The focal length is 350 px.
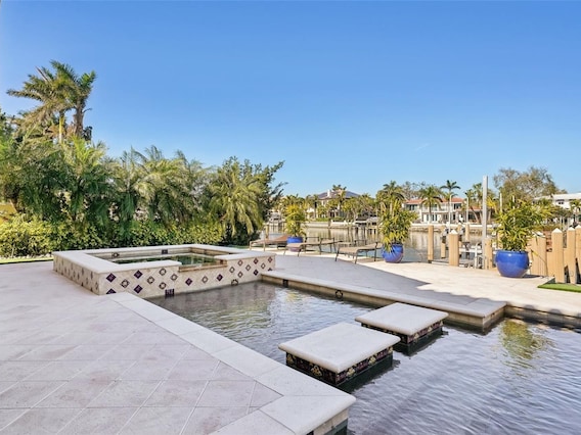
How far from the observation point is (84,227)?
12.1 metres

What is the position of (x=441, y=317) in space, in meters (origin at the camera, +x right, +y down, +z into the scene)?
(2.11, 1.39, 4.77)

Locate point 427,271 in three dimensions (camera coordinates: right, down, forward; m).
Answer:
(3.57, 1.40, 8.93)

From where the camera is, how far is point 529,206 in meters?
8.04

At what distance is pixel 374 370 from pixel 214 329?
95.5 inches

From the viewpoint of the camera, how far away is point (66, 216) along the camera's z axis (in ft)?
39.2

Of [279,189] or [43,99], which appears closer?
[279,189]

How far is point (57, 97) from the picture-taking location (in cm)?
2122

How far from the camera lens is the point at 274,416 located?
237 centimetres

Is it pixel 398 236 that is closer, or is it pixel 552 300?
pixel 552 300

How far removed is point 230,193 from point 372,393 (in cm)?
1318

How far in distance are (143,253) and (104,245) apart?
3.28 meters

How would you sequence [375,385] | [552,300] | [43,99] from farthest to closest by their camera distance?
[43,99] → [552,300] → [375,385]

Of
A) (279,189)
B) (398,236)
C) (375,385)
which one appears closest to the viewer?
(375,385)

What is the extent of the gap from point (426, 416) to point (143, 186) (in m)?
11.9

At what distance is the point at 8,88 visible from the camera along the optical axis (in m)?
22.1

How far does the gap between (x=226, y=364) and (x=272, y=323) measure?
198 centimetres

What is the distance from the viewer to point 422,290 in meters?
6.71

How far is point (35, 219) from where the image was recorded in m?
11.5

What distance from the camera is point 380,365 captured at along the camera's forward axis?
3.76m

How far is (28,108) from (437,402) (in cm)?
2810

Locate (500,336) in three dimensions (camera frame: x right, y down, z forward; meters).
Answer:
(2.89, 1.64, 4.66)
